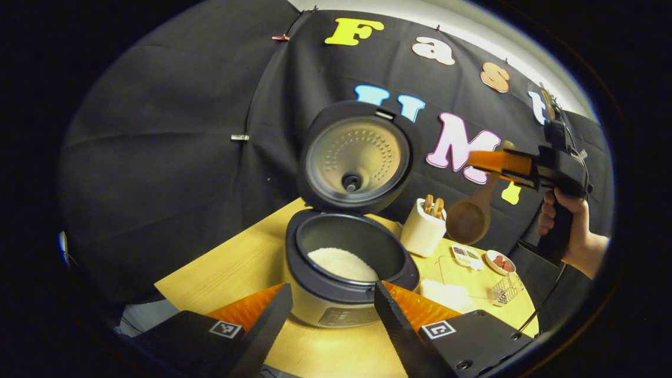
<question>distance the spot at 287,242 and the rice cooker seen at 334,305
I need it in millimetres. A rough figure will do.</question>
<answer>About 127 mm</answer>
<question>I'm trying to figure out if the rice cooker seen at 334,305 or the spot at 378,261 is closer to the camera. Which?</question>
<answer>The rice cooker seen at 334,305</answer>
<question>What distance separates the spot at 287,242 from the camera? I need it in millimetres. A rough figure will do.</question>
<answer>About 268 mm</answer>
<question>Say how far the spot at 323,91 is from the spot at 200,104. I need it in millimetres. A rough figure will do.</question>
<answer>About 574 mm</answer>
